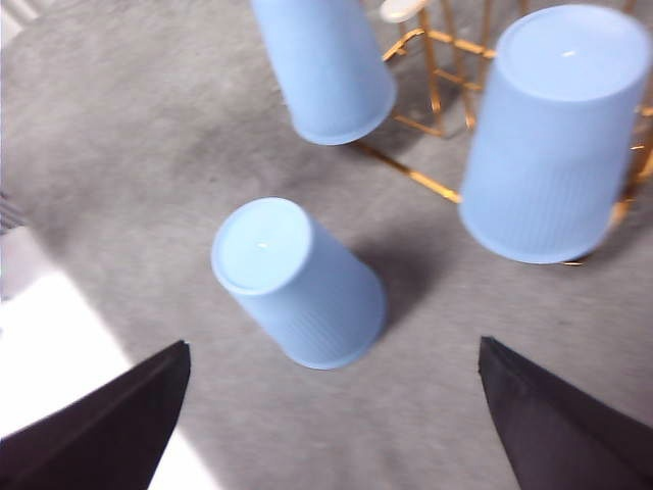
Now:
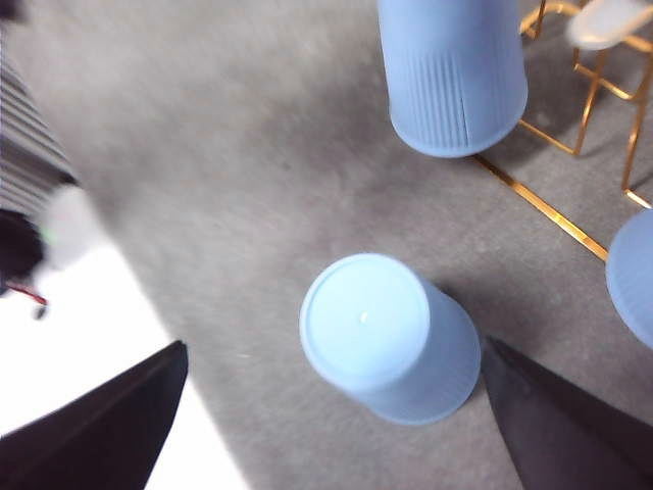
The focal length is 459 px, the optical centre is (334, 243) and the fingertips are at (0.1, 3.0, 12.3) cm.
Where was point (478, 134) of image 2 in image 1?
[358, 121]
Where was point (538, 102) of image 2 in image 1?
[410, 103]
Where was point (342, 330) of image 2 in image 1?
[246, 257]
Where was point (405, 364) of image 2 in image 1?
[292, 270]
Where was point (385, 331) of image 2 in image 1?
[279, 250]
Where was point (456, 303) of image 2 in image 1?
[360, 260]
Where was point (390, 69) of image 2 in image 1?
[280, 74]
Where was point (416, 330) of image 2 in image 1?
[301, 244]
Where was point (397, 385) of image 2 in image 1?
[288, 288]
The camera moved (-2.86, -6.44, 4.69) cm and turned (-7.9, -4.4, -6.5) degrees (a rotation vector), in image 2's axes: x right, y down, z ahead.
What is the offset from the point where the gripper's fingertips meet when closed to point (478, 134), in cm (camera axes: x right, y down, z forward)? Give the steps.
In image 1: (358, 121)
Lens distortion: small
With the camera's turn undone = (358, 121) rotated by (7.9, 4.4, 6.5) degrees = (414, 55)
Parallax in y = 55 − 134 = -79 px
Pixels from centre = 55 − 243 = -188 px
Depth = (focal length × move down − pixels from centre × move ahead) ÷ parallax = (459 × (-6.44) − (-188) × 4.69) ÷ (-79) = (-2955.96 − (-881.72)) ÷ (-79) = -2074.24 ÷ (-79) = 26.3 cm
Right of the camera = (x − centre x) × depth ÷ focal length = (478 − 334) × 26.3 ÷ 459 = 8.3 cm
Down from the camera = (y − centre y) × depth ÷ focal length = (134 − 243) × 26.3 ÷ 459 = -6.2 cm
Offset = (right, down, depth) − fingertips = (8.3, -6.2, 26.3) − (0.1, 3.0, 12.3) = (8.2, -9.2, 14.0) cm
Would closing now pinch that exact spot? no
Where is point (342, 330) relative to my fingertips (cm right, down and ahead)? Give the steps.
In image 1: (246, 257)
Lens distortion: small
With the camera's turn undone = (246, 257) rotated by (7.9, 4.4, 6.5) degrees = (284, 186)
Parallax in y = 186 − 330 = -144 px
Pixels from centre = 186 − 243 = -57 px
Depth = (focal length × move down − pixels from centre × move ahead) ÷ parallax = (459 × (-6.44) − (-57) × 4.69) ÷ (-144) = (-2955.96 − (-267.33)) ÷ (-144) = -2688.63 ÷ (-144) = 18.7 cm
Right of the camera = (x − centre x) × depth ÷ focal length = (342 − 334) × 18.7 ÷ 459 = 0.3 cm
Down from the camera = (y − centre y) × depth ÷ focal length = (330 − 243) × 18.7 ÷ 459 = 3.5 cm
Offset = (right, down, depth) − fingertips = (0.3, 3.5, 18.7) − (0.1, 3.0, 12.3) = (0.2, 0.5, 6.4) cm
Would closing now pinch that exact spot? no
